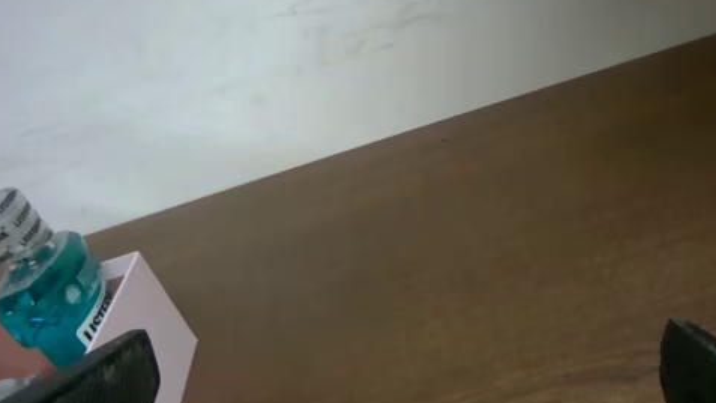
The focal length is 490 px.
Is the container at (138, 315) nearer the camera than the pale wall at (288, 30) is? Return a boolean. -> True
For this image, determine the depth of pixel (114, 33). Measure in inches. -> 21.4
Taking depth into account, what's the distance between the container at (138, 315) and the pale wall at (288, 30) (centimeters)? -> 35.3
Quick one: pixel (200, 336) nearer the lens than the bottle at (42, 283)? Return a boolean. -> False
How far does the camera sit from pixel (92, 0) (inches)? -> 20.7
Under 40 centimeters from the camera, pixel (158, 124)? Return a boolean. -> False
